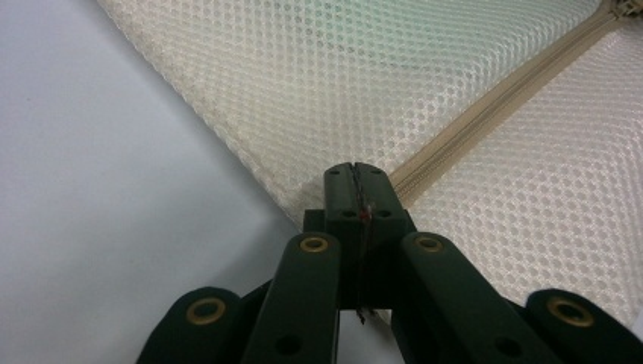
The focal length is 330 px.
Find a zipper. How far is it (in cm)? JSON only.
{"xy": [486, 114], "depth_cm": 12.7}
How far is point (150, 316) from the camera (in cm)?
9.6
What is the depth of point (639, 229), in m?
0.113
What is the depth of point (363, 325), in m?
0.089
